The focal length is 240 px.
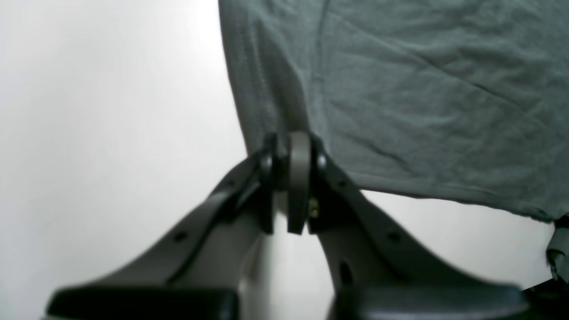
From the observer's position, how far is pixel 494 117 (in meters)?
0.214

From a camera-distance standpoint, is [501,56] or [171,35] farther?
[501,56]

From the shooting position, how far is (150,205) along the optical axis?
131mm

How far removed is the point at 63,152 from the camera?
0.116 m

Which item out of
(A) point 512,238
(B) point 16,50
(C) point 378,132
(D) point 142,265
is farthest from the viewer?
(A) point 512,238

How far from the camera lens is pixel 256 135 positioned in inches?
5.46

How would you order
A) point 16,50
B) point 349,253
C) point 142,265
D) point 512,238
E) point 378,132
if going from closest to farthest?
point 142,265 → point 349,253 → point 16,50 → point 378,132 → point 512,238

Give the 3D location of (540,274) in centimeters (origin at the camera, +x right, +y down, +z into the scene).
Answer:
(28.4, 12.6, 26.6)

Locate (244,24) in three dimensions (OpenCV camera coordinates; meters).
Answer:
(-0.024, -0.075, 0.131)

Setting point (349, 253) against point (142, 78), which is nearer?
point (349, 253)

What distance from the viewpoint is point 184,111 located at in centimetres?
13.2

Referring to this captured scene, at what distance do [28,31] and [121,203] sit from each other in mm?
89

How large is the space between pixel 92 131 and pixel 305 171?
10.9cm

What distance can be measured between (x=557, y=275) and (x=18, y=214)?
1.580 feet

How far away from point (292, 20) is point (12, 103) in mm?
144

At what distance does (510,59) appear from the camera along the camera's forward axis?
0.216 m

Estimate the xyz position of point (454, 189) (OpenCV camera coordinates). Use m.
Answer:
(0.139, 0.022, 0.202)

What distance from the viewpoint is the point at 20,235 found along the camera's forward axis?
0.114 metres

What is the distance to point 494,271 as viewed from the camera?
0.236m

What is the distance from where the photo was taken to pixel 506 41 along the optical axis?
21.2 cm

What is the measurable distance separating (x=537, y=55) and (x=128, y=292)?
0.350 meters

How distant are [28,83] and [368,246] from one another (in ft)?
0.525

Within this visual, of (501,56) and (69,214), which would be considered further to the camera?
(501,56)
